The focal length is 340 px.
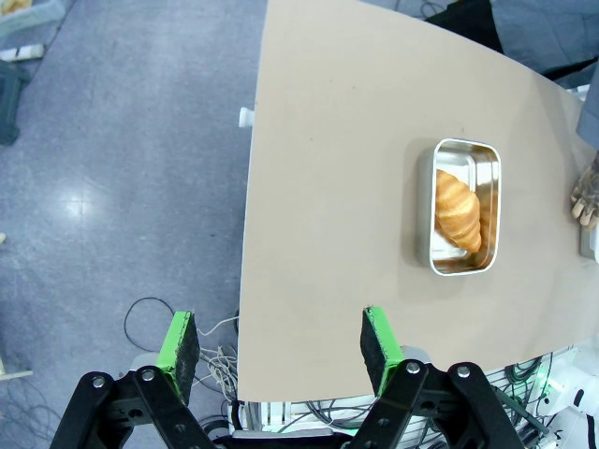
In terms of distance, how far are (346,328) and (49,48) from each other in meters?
1.632

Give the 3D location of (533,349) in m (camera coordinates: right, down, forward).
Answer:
(0.515, 0.252, 0.568)

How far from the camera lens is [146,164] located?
4.067ft

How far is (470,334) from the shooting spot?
0.518 meters

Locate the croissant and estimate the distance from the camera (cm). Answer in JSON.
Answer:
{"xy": [457, 211], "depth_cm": 42.7}

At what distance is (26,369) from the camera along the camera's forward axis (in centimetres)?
121.1

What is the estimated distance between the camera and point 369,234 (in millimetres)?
457

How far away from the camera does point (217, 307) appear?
4.464 ft

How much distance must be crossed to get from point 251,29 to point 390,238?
1.212 m

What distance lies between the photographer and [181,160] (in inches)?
49.82

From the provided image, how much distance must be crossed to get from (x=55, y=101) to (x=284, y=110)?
1.289 meters

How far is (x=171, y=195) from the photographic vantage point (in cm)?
127.5

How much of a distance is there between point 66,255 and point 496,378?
1593 millimetres

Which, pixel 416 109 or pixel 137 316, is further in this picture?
pixel 137 316

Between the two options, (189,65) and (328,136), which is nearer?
(328,136)

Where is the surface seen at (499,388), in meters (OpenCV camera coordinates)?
(0.558, 0.424, 0.730)

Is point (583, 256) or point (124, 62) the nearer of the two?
point (583, 256)

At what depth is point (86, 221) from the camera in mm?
1212
